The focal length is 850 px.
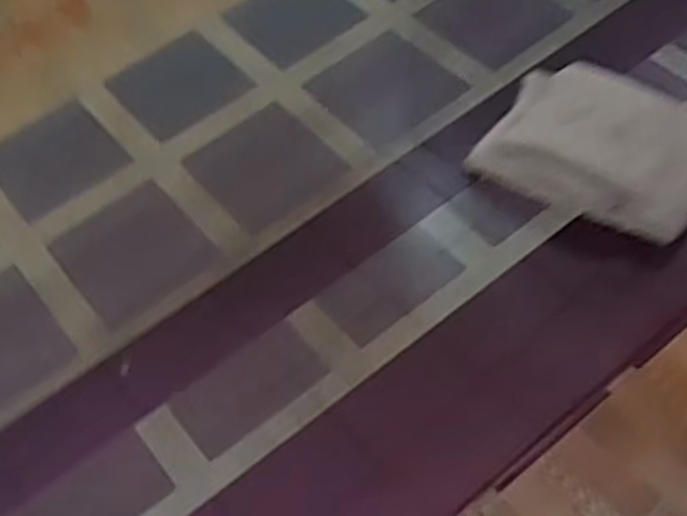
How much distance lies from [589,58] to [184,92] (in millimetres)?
518

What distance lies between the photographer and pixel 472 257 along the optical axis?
0.719 meters

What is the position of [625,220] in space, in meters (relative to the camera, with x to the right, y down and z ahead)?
(0.133, -0.018, 0.405)

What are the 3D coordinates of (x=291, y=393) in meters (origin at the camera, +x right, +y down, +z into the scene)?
(-0.042, 0.109, 0.685)

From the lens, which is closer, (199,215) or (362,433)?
(362,433)

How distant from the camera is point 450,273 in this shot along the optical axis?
0.716m

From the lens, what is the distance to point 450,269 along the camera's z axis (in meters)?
0.715

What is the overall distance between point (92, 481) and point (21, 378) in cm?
35.5

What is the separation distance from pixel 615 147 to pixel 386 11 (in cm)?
59.7

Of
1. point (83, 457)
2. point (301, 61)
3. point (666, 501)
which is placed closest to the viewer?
point (83, 457)

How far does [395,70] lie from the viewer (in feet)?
3.187

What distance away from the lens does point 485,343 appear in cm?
39.4

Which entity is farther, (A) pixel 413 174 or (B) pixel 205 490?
(B) pixel 205 490

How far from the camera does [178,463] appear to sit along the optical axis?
0.647 m

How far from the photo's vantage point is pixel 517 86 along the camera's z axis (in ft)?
1.524

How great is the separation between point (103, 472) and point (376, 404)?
0.333 meters

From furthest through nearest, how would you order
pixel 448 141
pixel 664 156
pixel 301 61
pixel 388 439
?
pixel 301 61, pixel 448 141, pixel 664 156, pixel 388 439

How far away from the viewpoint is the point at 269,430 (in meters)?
0.680

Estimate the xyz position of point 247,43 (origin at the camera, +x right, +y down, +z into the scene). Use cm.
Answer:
(-10.5, -23.4, 92.4)

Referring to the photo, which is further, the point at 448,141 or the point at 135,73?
the point at 135,73

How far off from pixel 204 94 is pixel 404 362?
58.9cm

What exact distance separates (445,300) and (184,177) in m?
0.289

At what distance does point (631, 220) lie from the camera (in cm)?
40.3
